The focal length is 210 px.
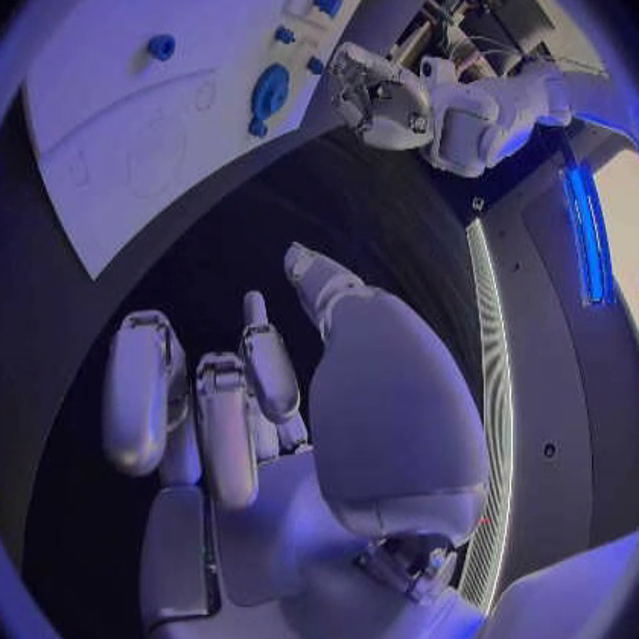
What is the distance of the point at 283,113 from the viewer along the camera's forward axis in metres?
0.26

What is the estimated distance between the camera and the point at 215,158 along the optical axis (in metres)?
0.20

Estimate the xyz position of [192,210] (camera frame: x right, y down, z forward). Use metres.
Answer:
(-0.171, -0.121, 0.234)

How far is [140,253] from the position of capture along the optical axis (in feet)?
0.57

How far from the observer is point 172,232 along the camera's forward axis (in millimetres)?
216

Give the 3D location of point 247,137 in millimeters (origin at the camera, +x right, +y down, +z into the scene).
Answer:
(-95, -198, 228)

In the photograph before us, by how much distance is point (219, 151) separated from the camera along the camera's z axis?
0.646 ft

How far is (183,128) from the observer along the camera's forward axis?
129 mm

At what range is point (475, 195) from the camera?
93.23 inches

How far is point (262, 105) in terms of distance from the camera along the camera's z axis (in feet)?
0.63

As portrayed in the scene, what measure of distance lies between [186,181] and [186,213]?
0.191ft

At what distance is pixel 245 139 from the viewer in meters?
0.23

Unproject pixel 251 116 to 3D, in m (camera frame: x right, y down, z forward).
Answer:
(-0.082, -0.206, 0.204)

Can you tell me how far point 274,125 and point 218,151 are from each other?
0.397 feet
